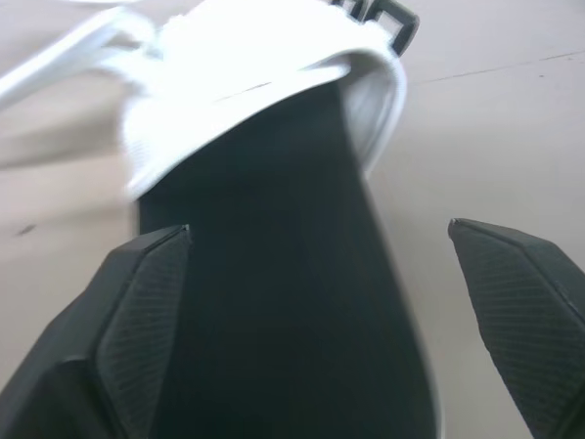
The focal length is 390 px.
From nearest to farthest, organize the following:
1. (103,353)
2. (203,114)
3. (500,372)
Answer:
(103,353) < (500,372) < (203,114)

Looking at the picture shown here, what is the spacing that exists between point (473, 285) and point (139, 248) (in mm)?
75

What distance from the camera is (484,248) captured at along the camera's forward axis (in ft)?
0.281

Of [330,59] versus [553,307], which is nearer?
[553,307]

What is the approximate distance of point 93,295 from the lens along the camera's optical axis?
0.064m

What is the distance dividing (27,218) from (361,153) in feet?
0.470

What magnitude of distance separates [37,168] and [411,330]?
0.177 meters

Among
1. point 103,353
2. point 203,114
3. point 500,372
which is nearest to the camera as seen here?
point 103,353

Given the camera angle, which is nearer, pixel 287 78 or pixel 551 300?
pixel 551 300

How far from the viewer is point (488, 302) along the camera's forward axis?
84mm

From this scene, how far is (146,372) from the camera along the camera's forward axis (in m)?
0.070

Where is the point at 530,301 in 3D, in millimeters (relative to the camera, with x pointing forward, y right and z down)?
(69, 43, 15)

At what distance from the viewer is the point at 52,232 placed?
6.16 inches

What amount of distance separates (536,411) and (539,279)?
2.4 cm

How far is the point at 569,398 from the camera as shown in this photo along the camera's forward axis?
60 millimetres

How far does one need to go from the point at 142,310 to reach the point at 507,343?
0.232 feet

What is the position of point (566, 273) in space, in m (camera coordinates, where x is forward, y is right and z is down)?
(0.067, 0.048, 0.009)

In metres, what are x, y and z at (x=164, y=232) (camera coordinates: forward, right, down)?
(0.087, -0.029, 0.003)

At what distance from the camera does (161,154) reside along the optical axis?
0.122 metres

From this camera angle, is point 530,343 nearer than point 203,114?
Yes

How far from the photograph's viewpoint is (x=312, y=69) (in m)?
0.132

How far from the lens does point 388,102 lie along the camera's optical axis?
0.503 feet
